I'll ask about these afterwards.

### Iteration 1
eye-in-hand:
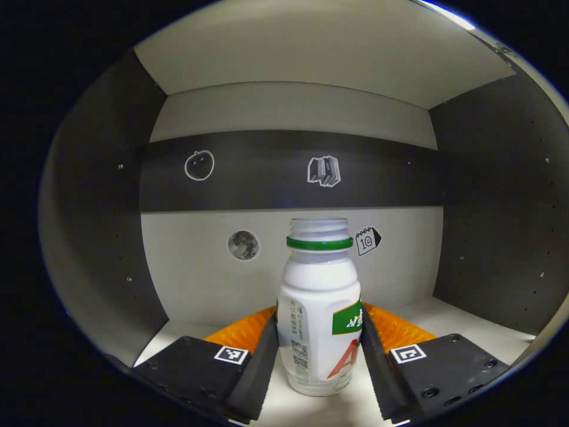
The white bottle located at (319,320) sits 9 cm from the camera.

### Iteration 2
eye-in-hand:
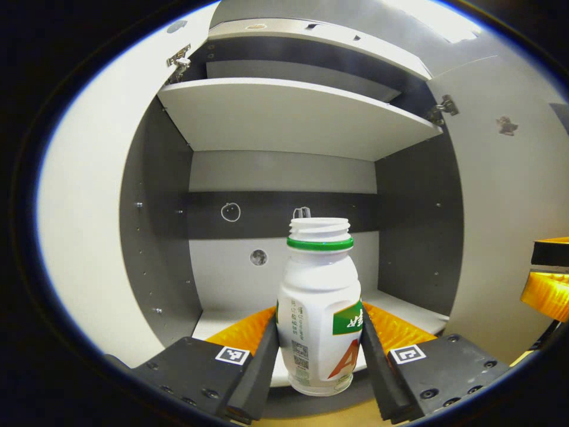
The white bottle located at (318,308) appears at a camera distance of 8 cm.

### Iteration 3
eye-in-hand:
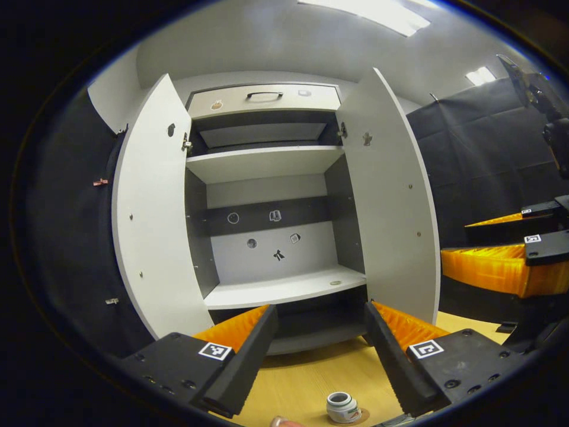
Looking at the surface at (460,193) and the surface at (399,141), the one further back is the surface at (460,193).
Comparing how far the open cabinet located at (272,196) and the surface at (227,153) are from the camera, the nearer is the surface at (227,153).
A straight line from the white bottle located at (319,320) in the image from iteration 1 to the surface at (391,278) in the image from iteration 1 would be 23 cm long.
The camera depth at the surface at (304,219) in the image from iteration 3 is 76 cm.
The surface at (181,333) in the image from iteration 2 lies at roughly 22 cm from the camera.
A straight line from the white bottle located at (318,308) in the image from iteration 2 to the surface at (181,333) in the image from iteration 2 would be 30 cm long.
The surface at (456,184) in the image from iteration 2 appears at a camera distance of 24 cm.
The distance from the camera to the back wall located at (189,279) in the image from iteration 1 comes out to 24 cm.
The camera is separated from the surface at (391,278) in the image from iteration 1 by 25 cm.
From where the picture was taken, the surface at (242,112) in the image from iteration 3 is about 52 cm away.
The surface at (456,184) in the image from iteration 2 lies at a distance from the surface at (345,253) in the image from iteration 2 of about 32 cm.
